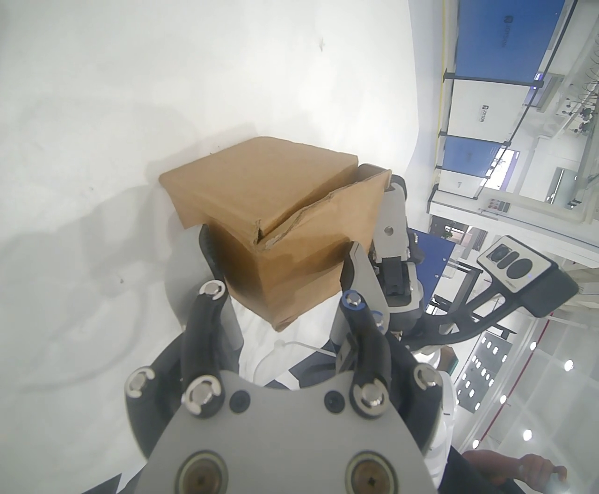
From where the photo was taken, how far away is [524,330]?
4703 mm

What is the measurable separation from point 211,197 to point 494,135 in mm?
4986

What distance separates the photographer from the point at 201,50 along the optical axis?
0.390 feet

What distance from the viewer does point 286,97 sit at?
18.1cm

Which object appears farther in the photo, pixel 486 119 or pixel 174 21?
pixel 486 119

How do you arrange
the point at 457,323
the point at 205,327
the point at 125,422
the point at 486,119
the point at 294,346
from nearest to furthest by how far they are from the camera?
the point at 205,327, the point at 125,422, the point at 457,323, the point at 294,346, the point at 486,119

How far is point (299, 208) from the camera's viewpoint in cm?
9.9

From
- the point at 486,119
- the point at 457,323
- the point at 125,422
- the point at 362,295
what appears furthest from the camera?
the point at 486,119

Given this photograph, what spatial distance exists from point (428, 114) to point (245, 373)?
387.2 centimetres

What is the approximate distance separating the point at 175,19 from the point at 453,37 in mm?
3893

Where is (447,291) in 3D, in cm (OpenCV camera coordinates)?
(256.3, 74.1, 359.5)

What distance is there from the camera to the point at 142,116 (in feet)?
0.357

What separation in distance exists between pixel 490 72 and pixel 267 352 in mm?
4060

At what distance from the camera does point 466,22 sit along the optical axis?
7.063 ft

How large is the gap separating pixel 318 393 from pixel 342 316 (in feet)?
0.108

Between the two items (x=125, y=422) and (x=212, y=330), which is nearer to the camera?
(x=212, y=330)

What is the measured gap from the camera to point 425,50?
6.820 feet

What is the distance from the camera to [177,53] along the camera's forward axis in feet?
0.361

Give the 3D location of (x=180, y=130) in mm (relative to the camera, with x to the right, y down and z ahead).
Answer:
(-64, -67, 126)

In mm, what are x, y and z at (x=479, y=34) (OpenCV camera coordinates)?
(2102, -2362, 2187)

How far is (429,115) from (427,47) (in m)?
1.092

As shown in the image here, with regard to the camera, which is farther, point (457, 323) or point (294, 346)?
point (294, 346)

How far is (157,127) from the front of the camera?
0.116 meters
